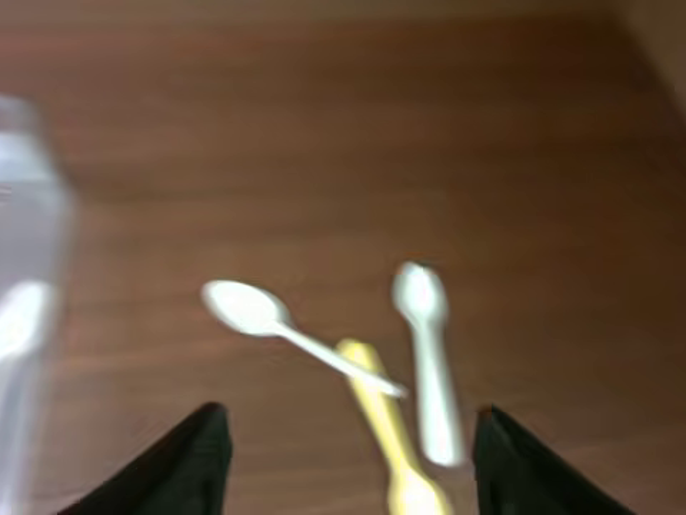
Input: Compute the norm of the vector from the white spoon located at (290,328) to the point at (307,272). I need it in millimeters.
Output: 52
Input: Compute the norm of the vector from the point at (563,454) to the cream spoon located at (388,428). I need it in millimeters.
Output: 141
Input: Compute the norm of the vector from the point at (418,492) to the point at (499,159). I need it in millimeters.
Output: 334
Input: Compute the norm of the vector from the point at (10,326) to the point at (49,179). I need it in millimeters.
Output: 138
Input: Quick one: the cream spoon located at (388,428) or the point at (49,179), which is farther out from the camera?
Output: point at (49,179)
